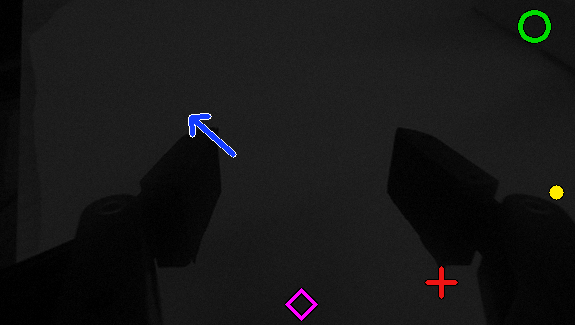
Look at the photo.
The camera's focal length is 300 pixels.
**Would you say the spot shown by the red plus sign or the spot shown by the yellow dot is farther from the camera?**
The spot shown by the yellow dot.

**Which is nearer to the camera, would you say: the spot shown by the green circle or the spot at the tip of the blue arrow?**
The spot at the tip of the blue arrow.

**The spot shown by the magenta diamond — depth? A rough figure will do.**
Approx. 149 mm.

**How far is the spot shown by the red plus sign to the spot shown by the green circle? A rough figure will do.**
Approx. 324 mm.

